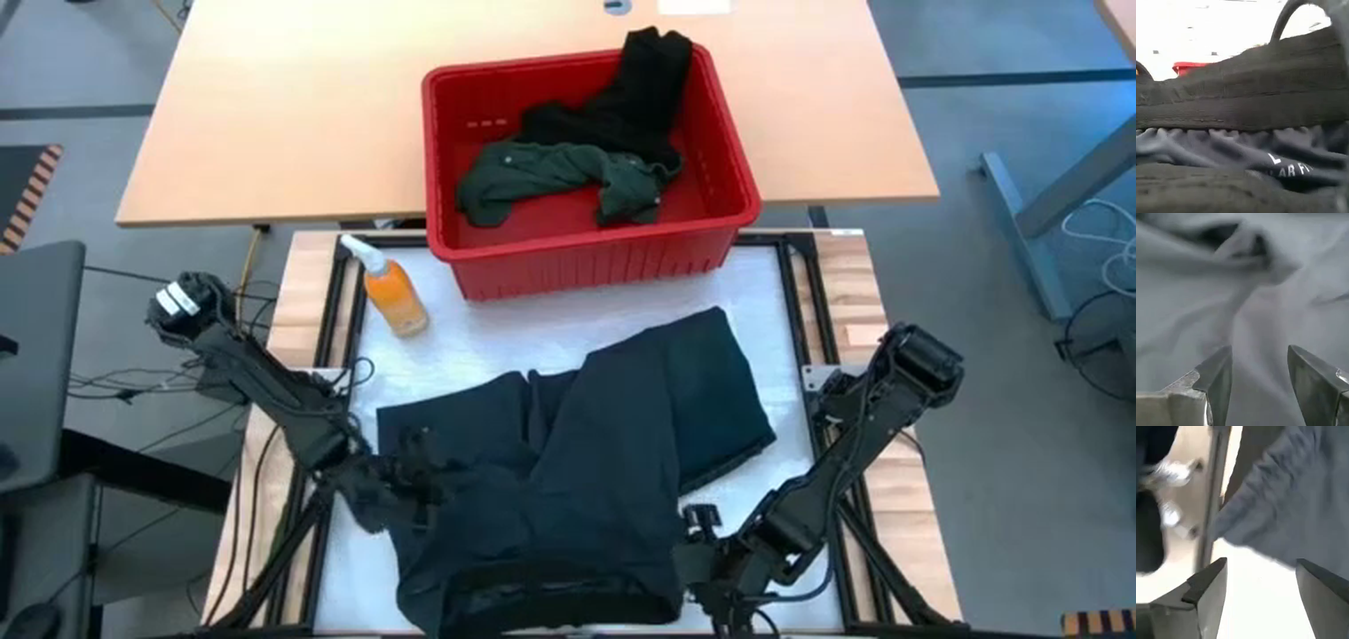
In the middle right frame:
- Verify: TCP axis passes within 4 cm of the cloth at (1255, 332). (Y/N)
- Y.
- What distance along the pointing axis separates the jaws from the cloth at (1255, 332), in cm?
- 8.7 cm.
